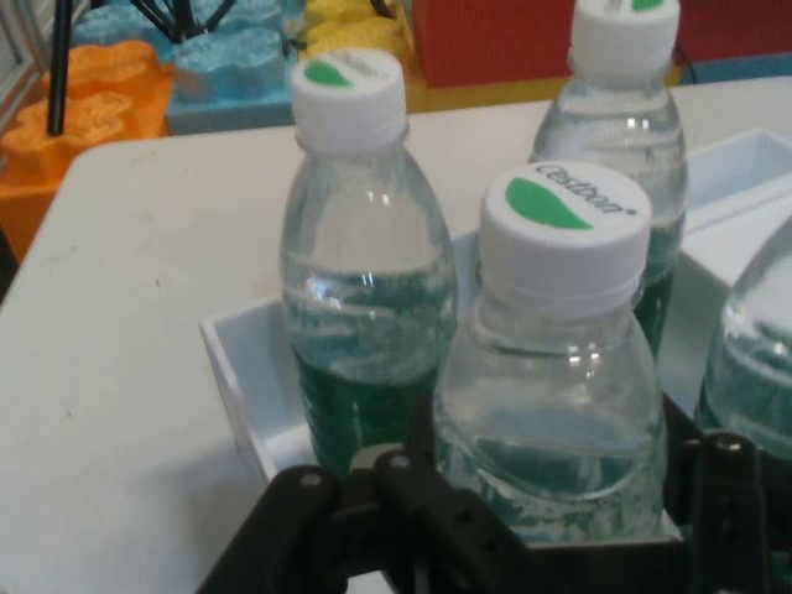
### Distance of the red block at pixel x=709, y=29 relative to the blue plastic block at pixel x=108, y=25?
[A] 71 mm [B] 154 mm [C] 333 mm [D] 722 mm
D

